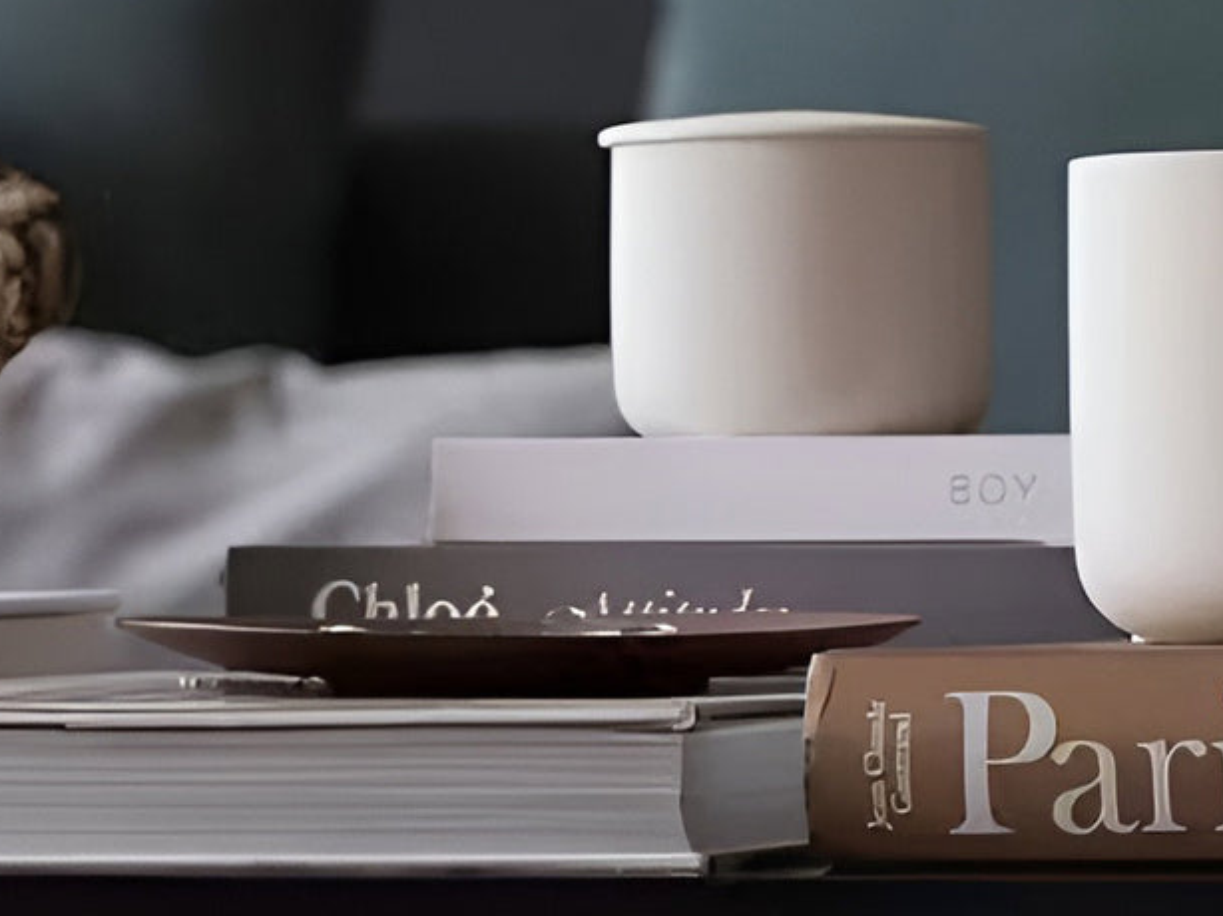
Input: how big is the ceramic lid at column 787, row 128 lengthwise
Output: A ruler laid along the ceramic lid at column 787, row 128 would read about 8.1 centimetres.
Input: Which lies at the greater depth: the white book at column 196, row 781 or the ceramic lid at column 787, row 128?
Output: Comparing how far the white book at column 196, row 781 and the ceramic lid at column 787, row 128 are from the camera, the farther is the ceramic lid.
